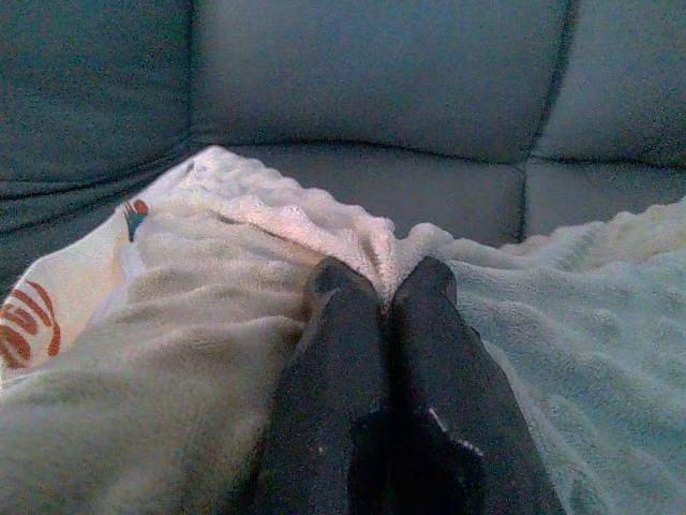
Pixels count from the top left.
Query: Depth estimate for the fabric located at <269, 247>, please. Spell it out.
Result: thirteen centimetres
Query: camera to the point at <643, 340> distance pls
Spell it out.
Result: eleven centimetres
Query: Quick one: depth of the point at <162, 101>? Spell it out.
Result: fifty-six centimetres
Query: does the camera sit more than 20 centimetres from the point at <356, 261>
Return a boolean.
Result: false
Query: How far into the scene is the point at <210, 133>, counting from the camera? Spell it out.
Result: sixty-one centimetres
